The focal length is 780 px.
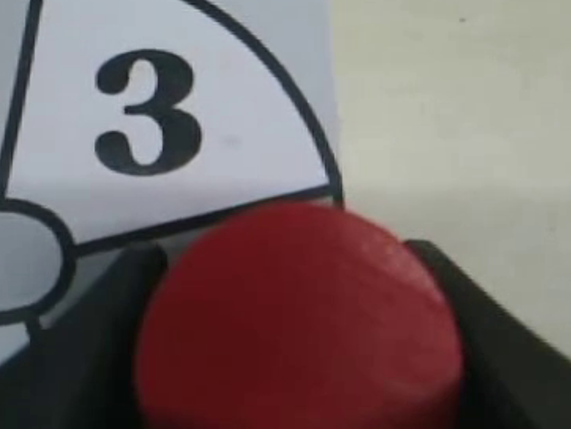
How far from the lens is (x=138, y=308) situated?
0.10 metres

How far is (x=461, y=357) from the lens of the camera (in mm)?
88

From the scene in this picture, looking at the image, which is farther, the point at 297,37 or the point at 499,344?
the point at 297,37

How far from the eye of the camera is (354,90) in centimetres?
13.4

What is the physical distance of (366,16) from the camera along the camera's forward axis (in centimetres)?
13.4

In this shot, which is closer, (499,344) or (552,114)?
(499,344)

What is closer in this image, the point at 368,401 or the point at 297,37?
the point at 368,401

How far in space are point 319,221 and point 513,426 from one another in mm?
34

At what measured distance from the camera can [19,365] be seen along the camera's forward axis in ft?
0.27

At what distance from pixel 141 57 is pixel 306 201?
0.123 feet

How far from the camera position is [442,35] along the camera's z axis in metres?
0.14

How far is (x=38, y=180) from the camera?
128 millimetres

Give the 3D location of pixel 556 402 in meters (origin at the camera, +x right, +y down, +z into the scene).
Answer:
(0.025, 0.017, 0.076)

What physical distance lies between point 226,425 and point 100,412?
18 millimetres

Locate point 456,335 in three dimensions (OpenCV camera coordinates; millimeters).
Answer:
(19, 13, 91)

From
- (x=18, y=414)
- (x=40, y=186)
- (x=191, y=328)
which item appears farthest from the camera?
(x=40, y=186)

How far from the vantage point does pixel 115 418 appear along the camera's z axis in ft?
0.28

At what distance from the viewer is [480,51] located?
0.14 m

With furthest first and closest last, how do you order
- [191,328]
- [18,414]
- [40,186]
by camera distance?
1. [40,186]
2. [191,328]
3. [18,414]

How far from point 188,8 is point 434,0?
43 mm

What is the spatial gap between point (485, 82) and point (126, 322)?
77mm

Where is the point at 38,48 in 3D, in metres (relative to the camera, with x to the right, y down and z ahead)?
(-0.042, -0.028, 0.129)
